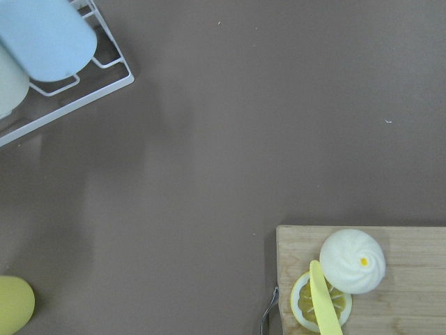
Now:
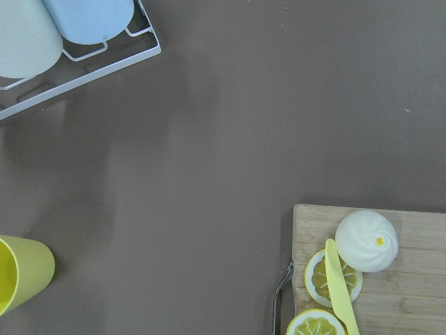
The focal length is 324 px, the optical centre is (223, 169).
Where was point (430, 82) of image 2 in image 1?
[409, 90]
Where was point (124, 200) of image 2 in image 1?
[103, 232]
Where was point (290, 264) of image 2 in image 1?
[276, 289]
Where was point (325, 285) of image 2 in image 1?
[312, 309]
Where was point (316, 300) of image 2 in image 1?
[304, 325]
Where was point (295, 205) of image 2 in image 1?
[277, 227]
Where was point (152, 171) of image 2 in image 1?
[130, 200]
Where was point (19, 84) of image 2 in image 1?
out of view
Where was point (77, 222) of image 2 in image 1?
[56, 258]
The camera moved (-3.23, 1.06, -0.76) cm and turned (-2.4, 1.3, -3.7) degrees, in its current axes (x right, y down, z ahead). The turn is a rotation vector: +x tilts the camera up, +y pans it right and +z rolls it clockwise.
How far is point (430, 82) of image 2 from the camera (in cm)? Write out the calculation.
Same point in image 1: (409, 90)
Lens distortion: small
Without the rotation = (409, 90) rotated by (2.4, -1.3, 3.7) degrees = (406, 89)
Disparity in x = 406 - 430 = -24 px
Pixels from centre = 406 - 223 = 183 px
Depth = (focal length * move right - pixels from centre * move ahead) / disparity = (324 * (-3.23) - 183 * (-0.76)) / (-24) = (-1046.52 - (-139.08)) / (-24) = -907.44 / (-24) = 37.8 cm
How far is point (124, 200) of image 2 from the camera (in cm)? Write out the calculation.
Same point in image 1: (103, 232)
Lens distortion: small
Without the rotation = (103, 232) rotated by (2.4, -1.3, 3.7) degrees = (92, 210)
Disparity in x = 92 - 124 = -32 px
Pixels from centre = 92 - 223 = -131 px
Depth = (focal length * move right - pixels from centre * move ahead) / disparity = (324 * (-3.23) - (-131) * (-0.76)) / (-32) = (-1046.52 - 99.56) / (-32) = -1146.08 / (-32) = 35.8 cm
